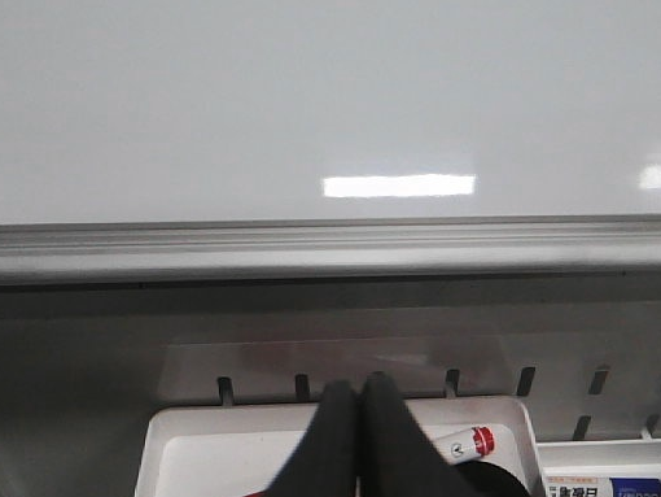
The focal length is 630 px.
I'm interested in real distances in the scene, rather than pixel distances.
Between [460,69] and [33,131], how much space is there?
15.2 centimetres

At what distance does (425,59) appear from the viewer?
0.23m

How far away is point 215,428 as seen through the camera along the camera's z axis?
1.118ft

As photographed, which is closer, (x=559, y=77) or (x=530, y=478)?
(x=559, y=77)

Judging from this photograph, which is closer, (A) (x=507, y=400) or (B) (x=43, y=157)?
(B) (x=43, y=157)

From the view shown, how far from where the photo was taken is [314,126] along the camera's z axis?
229 millimetres

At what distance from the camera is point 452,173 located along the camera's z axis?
0.23 meters

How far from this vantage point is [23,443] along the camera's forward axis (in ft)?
1.16

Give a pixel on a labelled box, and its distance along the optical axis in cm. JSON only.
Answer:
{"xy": [604, 492], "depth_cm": 36.2}

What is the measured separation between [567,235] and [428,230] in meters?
0.05

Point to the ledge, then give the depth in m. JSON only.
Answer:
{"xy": [357, 248], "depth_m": 0.232}

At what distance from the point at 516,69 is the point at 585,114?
0.03m

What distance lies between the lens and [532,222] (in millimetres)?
231

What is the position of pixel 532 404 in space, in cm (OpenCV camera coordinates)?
(11.4, 8.8, 35.5)

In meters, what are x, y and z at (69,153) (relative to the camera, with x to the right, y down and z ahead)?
(-0.092, -0.033, 0.230)

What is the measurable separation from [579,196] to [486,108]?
0.05 meters

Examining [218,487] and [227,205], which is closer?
[227,205]

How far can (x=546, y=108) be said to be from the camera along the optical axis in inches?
8.94

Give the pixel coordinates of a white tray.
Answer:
(188, 457)

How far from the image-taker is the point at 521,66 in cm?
22.6
